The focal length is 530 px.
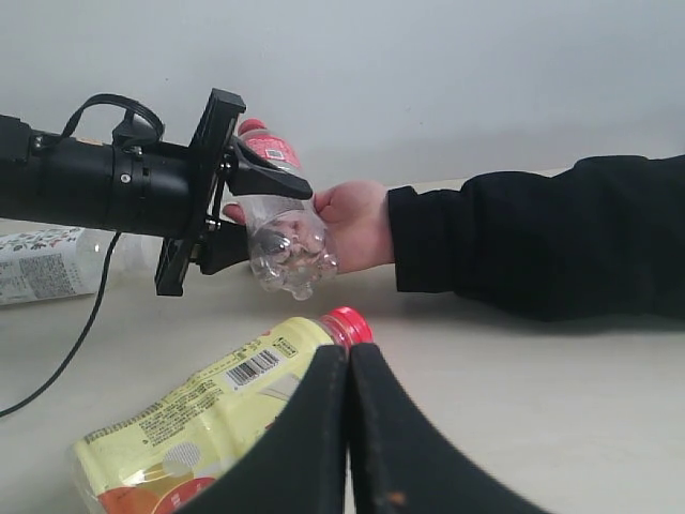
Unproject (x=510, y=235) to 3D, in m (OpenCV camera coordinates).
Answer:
(0.119, -0.001, 0.373)

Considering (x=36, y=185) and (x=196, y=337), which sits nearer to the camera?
(x=36, y=185)

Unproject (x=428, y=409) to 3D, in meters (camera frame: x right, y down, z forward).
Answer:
(0.060, 0.119, 0.364)

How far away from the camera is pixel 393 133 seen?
0.671m

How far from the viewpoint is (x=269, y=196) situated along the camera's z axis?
0.372 metres

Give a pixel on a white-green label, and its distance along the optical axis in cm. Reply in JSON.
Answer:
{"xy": [43, 269], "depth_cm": 51.2}

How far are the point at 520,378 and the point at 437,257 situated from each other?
4.10 inches

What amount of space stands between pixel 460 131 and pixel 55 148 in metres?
0.493

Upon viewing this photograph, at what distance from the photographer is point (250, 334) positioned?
0.457 m

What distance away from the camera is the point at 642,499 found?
294mm

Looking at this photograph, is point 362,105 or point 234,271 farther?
point 362,105

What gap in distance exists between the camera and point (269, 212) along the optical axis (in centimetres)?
36.9

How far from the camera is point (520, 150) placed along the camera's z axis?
0.679m

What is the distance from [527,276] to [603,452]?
0.390ft

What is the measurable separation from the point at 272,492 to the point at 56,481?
0.357 meters

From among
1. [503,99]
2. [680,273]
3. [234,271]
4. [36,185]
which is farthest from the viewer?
[503,99]

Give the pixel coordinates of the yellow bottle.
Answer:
[204, 411]

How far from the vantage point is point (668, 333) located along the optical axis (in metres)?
0.407

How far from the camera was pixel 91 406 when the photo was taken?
1.321 feet
